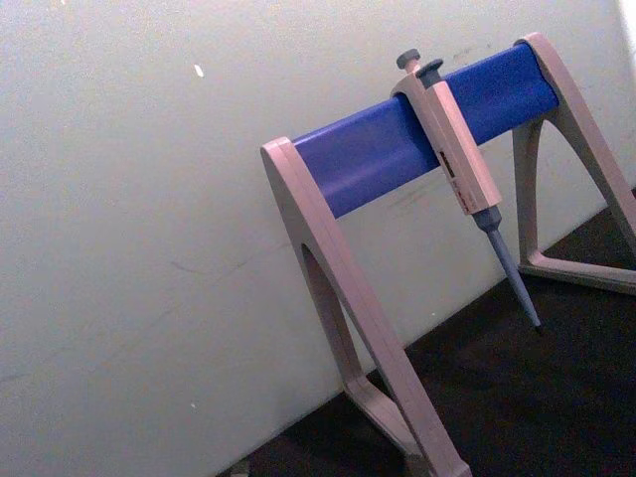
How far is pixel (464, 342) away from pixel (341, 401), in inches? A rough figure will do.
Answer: 5 inches.
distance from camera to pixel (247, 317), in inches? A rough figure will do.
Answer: 15 inches.
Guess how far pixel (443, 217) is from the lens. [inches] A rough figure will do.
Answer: 17 inches.
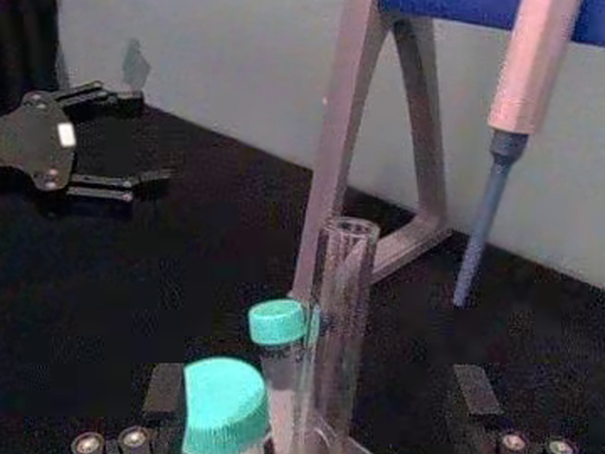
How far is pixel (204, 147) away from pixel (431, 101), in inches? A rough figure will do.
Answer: 13 inches.
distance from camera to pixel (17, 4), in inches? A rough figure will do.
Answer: 36 inches.
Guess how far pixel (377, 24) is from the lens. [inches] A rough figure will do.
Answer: 15 inches.
